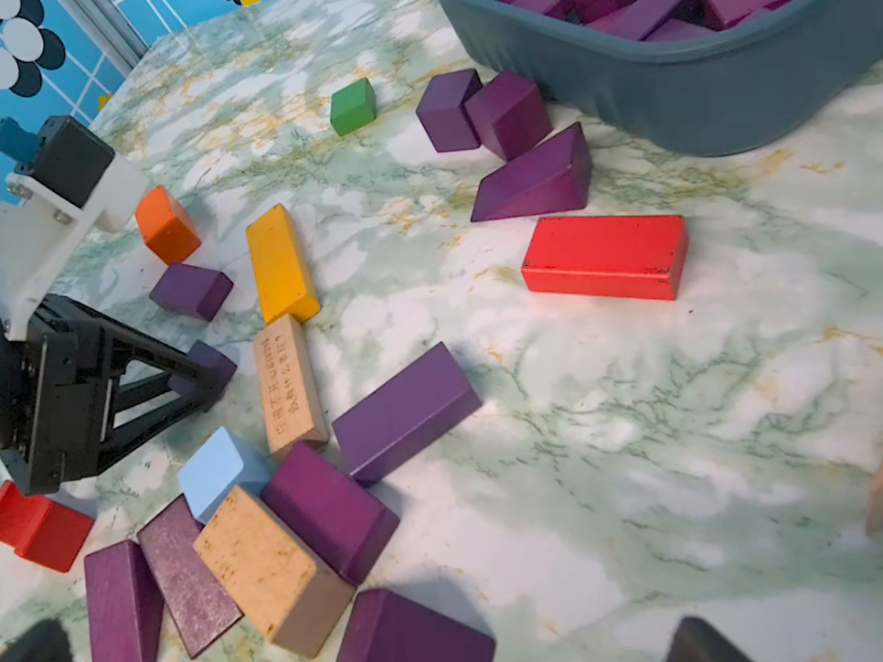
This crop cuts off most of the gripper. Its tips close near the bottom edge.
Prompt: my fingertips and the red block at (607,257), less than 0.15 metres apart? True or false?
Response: false

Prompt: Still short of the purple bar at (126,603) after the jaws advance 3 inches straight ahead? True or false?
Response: true

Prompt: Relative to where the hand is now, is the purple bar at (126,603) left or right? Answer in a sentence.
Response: Relative to the gripper, the purple bar at (126,603) is on the left.

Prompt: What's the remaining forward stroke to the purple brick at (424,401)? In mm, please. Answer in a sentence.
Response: Measured along the approach axis, the fingertips are short of the purple brick at (424,401) by 145 millimetres.

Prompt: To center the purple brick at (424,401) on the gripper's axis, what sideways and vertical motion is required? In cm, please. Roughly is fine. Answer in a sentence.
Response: In gripper coordinates, pointing the fingers straight at the purple brick at (424,401) calls for a shift of 3 centimetres to the right and 6 centimetres down.

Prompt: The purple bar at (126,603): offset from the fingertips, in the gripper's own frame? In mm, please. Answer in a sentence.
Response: The hand-frame displacement from the fingertips to the purple bar at (126,603) is 98 millimetres to the left, 136 millimetres down and 118 millimetres forward.

